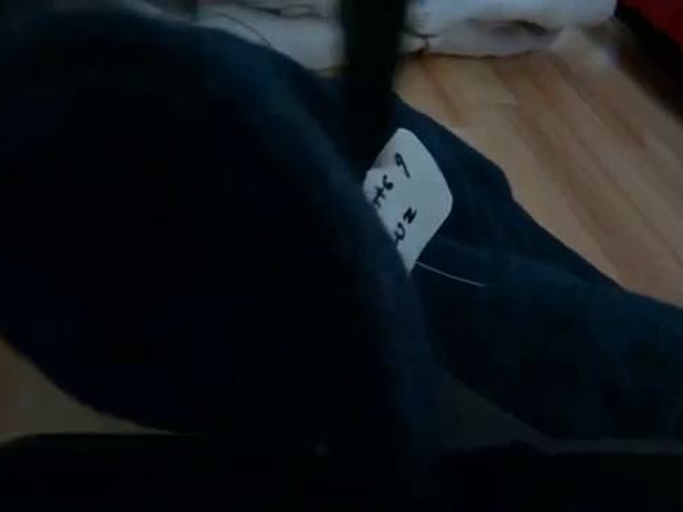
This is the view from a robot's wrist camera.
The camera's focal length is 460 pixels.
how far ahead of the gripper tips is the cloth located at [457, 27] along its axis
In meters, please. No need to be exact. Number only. 0.20
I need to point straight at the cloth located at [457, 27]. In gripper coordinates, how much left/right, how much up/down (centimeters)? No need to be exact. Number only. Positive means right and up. (7, 9)
